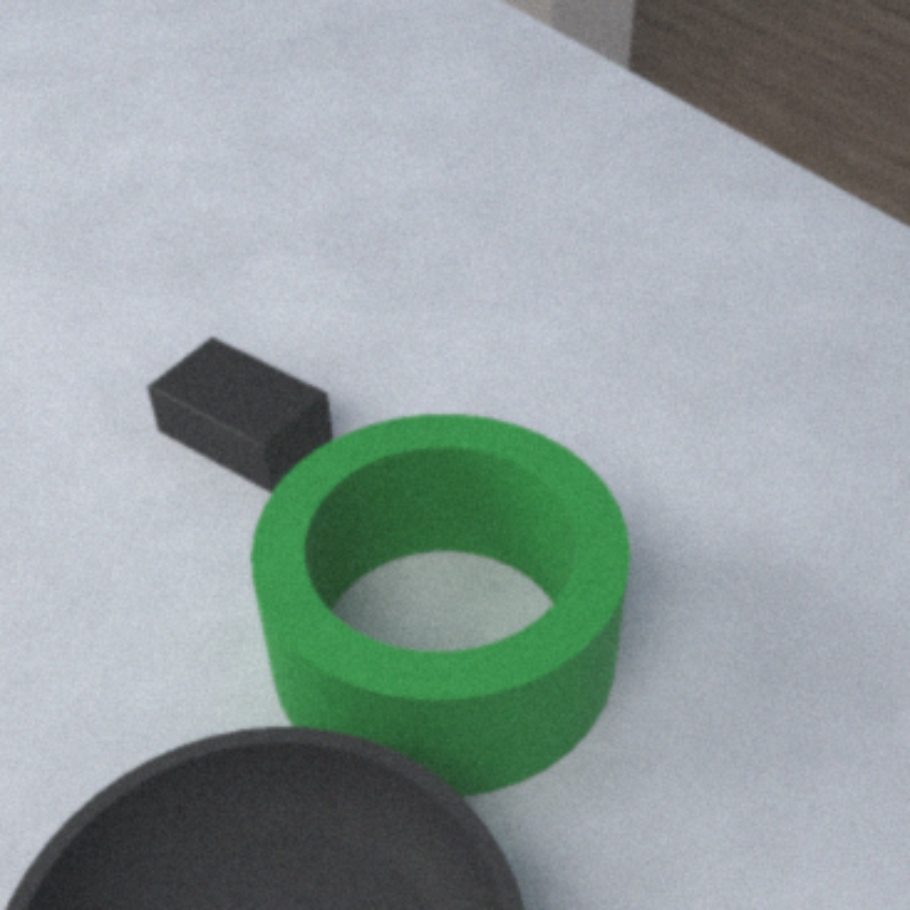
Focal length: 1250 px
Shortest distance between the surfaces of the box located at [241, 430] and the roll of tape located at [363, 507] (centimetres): 3
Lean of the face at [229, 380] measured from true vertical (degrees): 90
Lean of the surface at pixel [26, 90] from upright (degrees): 90
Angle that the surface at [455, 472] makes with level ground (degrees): 90
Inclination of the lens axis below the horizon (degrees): 45
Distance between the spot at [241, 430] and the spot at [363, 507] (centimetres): 6
